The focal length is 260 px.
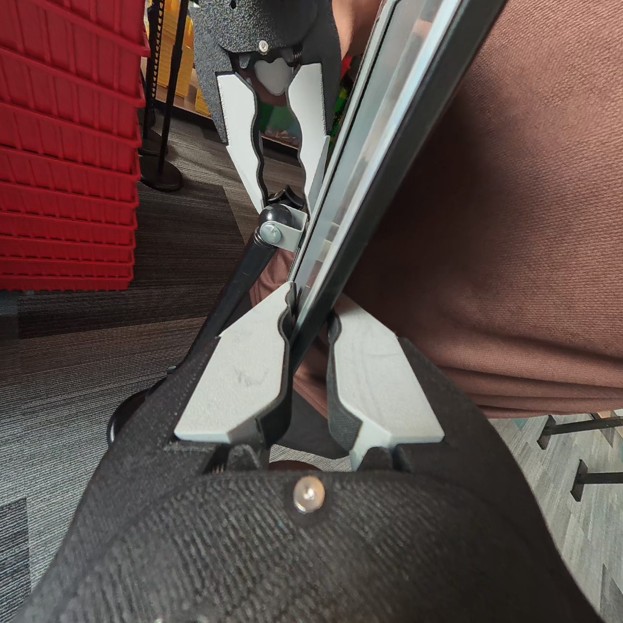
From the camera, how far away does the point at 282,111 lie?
2009 mm

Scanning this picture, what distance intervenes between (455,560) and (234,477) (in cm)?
4.0

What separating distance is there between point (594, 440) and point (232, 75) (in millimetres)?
4454

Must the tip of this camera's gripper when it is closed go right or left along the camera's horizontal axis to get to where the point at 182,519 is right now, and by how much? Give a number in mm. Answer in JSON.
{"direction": "left", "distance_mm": 23}

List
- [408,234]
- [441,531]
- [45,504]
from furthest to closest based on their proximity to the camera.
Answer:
[45,504] > [408,234] > [441,531]

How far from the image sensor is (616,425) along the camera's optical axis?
79.76 inches

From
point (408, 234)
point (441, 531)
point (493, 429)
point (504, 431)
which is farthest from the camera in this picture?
point (504, 431)

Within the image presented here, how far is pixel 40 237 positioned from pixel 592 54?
1.098m

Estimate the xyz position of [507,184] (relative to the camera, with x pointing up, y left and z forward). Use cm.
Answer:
(7.3, -11.3, 15.0)

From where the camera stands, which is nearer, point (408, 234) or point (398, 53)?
point (398, 53)

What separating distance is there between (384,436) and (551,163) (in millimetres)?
170

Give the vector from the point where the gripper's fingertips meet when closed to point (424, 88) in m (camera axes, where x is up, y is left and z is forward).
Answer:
(0.032, -0.024, -0.097)

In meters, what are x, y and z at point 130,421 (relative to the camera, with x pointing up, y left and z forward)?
(-0.028, 0.046, 0.067)

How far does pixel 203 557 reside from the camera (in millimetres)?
42

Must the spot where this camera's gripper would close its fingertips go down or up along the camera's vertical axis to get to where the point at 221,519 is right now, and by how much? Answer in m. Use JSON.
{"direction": "down", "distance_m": 0.052}

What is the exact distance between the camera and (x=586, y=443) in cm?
271.4

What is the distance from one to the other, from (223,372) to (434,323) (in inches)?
7.81

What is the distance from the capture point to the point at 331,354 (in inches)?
3.63

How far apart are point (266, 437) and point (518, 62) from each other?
22.4 centimetres

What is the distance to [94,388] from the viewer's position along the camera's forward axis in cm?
86.8

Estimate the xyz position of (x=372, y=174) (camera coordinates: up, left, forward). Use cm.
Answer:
(3.6, -1.6, 6.9)

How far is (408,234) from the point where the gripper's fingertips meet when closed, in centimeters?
10.4

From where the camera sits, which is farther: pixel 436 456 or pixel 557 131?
pixel 557 131

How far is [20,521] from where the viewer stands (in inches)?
26.17

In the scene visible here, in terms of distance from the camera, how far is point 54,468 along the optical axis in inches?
29.03

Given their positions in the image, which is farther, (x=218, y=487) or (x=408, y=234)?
(x=408, y=234)

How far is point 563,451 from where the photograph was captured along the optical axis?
2375mm
